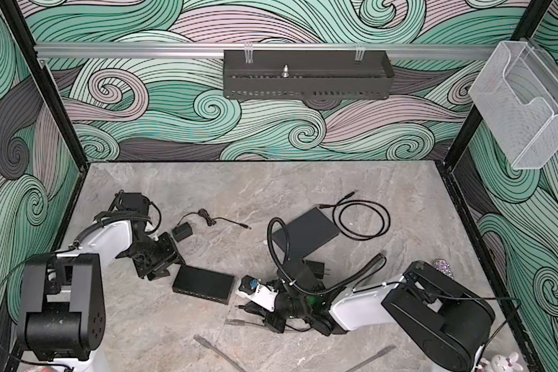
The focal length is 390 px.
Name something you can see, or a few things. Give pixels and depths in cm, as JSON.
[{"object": "coiled black cable", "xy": [338, 207], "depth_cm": 113.2}]
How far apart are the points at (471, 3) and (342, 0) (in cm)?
30.4
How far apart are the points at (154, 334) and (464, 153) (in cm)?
105.9
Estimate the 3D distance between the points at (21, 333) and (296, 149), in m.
0.95
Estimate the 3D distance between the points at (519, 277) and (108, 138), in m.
1.22
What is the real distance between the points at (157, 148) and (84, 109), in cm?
24.1
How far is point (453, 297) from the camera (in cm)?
52.4
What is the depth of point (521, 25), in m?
0.94
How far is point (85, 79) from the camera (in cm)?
106.3
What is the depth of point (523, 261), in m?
0.97
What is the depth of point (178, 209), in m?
1.12
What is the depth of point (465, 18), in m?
0.95
